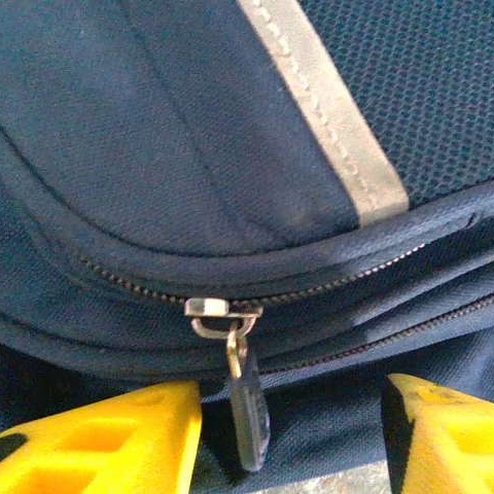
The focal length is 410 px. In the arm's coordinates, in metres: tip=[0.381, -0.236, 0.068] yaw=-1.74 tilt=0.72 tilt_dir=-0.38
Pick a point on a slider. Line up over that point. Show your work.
Slider: at (218, 308)
Where the gripper would land: (275, 391)
Gap right in the image ≈ -0.016 m
Gap up in the image ≈ 0.019 m
Image right, in the arm's axes = (cos(yaw), sin(yaw)) = (cos(-1.74), sin(-1.74)) = (-0.168, -0.986)
Image up, in the arm's axes = (-sin(yaw), cos(yaw)) = (0.986, -0.168)
Move = gap right × image right + gap up × image up = -0.016 × (-0.168, -0.986) + 0.019 × (0.986, -0.168) = (0.021, 0.013) m
Goal = tip + move = (0.381, -0.236) + (0.021, 0.013) = (0.402, -0.223) m
Length of the move = √(0.021² + 0.013²) = 0.025 m
Lined up to begin with (within 0.02 m)? 0.025 ≥ 0.02, so no
